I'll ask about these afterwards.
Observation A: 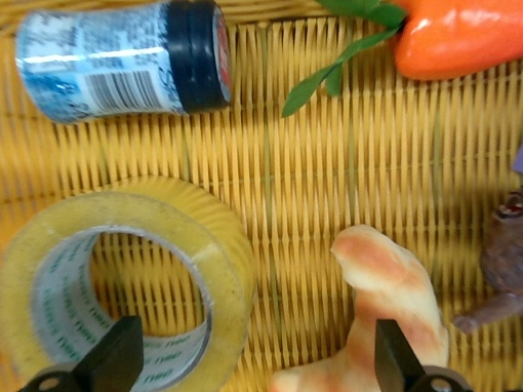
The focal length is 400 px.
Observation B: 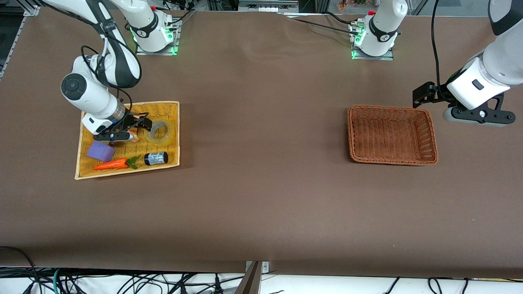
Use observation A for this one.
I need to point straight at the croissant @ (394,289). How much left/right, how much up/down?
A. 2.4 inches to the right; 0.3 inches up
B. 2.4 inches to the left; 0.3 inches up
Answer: A.
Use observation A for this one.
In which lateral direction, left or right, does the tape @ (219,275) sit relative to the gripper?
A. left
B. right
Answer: A.
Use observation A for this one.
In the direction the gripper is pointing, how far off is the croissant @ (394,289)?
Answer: 0.9 inches
